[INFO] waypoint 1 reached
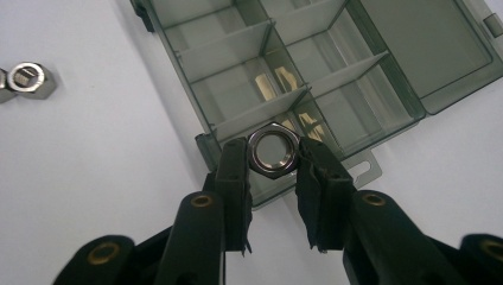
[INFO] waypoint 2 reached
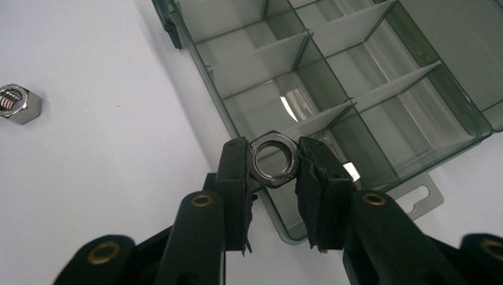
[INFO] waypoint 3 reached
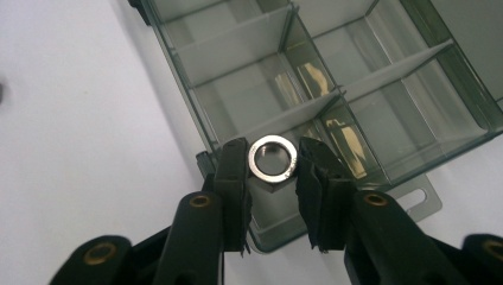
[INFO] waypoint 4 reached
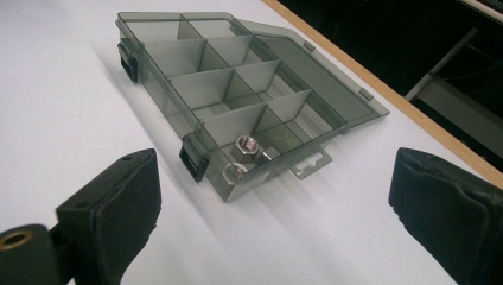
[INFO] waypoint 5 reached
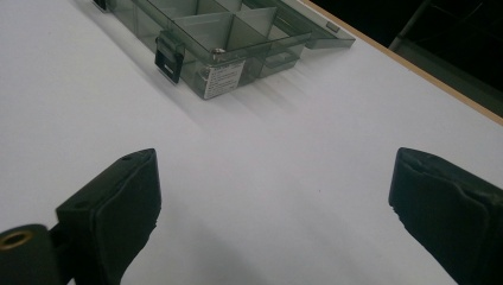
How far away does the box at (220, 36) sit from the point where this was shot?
Roughly 9.1 inches
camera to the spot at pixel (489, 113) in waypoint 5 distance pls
Roughly 14.3 inches
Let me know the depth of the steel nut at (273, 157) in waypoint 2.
Roughly 6.6 inches
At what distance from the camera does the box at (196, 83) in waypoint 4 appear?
Roughly 8.5 inches
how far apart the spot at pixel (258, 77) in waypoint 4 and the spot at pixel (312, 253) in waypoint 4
Roughly 6.8 inches
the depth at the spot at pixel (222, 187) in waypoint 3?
Roughly 2.9 inches
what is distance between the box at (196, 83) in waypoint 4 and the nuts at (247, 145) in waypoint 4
Roughly 2.7 inches
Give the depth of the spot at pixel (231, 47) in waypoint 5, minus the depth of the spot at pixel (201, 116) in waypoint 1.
3.9 inches
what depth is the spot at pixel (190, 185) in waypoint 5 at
Roughly 5.9 inches
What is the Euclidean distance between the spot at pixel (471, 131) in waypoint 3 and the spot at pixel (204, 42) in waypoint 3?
Roughly 6.4 inches
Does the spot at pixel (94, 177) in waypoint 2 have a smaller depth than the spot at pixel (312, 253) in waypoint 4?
Yes
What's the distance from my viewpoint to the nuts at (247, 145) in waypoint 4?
Roughly 8.8 inches
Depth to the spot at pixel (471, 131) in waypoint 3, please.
Roughly 6.1 inches
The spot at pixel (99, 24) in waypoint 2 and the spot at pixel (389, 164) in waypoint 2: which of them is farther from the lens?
The spot at pixel (99, 24) in waypoint 2
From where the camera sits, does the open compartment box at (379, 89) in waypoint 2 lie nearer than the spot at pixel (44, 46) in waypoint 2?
Yes
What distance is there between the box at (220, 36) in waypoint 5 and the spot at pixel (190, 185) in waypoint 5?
Roughly 5.7 inches
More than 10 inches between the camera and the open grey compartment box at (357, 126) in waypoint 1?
No
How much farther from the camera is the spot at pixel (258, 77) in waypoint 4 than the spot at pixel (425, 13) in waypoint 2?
2.4 inches
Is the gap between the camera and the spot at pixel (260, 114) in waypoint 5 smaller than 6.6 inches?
No
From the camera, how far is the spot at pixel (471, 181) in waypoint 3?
Roughly 6.1 inches
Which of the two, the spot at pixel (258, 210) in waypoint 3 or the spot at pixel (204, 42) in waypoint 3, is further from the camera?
The spot at pixel (258, 210) in waypoint 3
